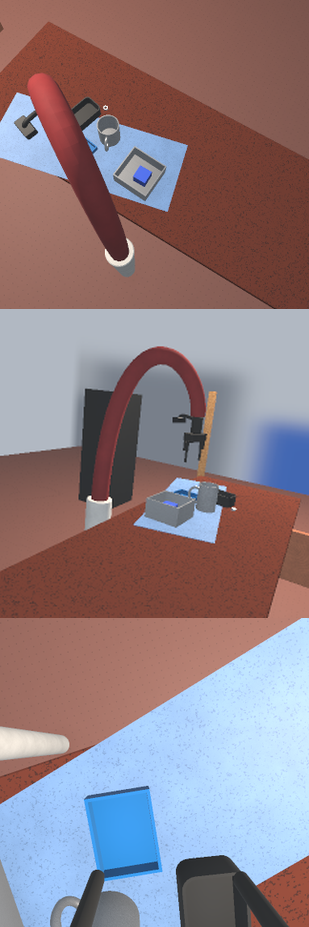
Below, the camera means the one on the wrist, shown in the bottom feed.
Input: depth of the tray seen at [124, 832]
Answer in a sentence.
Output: That's 11.7 in.
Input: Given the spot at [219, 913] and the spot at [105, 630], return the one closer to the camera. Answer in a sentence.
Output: The spot at [219, 913] is closest.
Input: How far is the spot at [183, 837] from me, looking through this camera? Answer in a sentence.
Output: The spot at [183, 837] sits about 12.1 in away.
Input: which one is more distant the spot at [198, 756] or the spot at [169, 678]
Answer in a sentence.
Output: It would be the spot at [169, 678].
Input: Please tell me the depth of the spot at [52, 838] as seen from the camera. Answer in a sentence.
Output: The depth is 11.6 in.
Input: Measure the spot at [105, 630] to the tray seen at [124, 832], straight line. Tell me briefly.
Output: 44.3 in or so.
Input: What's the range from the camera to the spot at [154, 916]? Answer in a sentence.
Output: I'd say 12.4 in.
